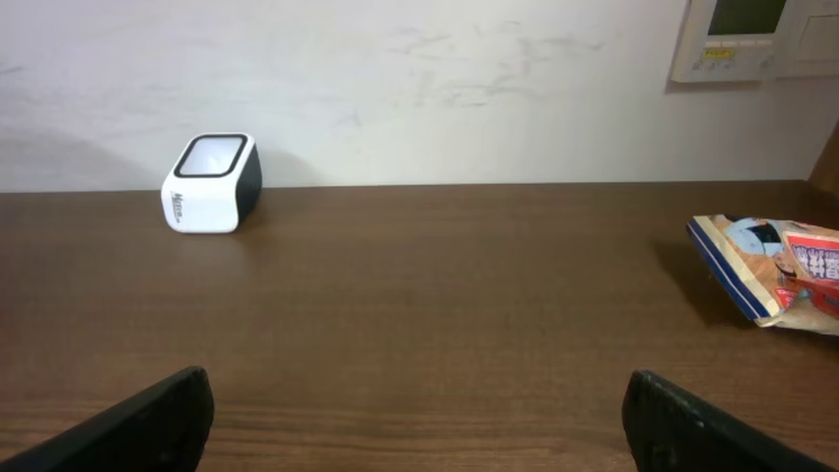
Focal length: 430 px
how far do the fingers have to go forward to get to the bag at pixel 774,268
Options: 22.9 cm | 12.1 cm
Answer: 22.9 cm
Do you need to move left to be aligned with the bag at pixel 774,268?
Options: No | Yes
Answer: No
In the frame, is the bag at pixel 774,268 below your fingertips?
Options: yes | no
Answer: no
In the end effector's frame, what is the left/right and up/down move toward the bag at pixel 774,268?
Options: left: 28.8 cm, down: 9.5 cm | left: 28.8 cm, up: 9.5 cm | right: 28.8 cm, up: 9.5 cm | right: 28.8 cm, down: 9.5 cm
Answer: right: 28.8 cm, down: 9.5 cm
